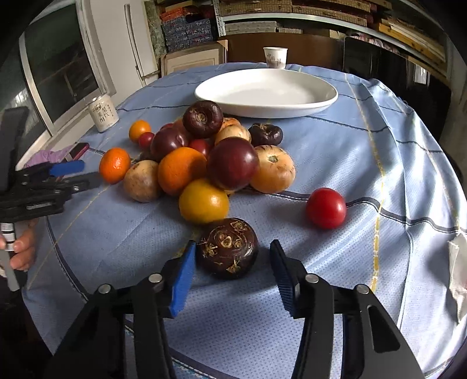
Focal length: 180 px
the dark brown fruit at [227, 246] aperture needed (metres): 0.039
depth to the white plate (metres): 0.310
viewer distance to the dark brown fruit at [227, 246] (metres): 0.109
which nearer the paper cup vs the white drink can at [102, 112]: white drink can
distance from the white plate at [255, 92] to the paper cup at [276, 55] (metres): 0.231
